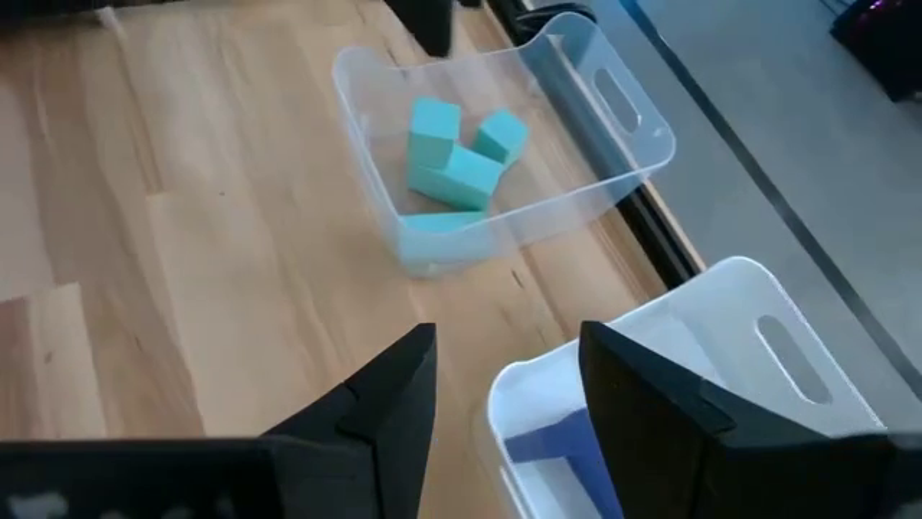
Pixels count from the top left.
Tool tip moves 20 centimetres along its heading. Still short of the bluish-purple block at x=566, y=441 afterwards? No.
Lining up with the bluish-purple block at x=566, y=441 — what's the left/right and up/down move for the gripper, in centimetres? Reply in plain English. Shift it 5 centimetres right and 14 centimetres down.
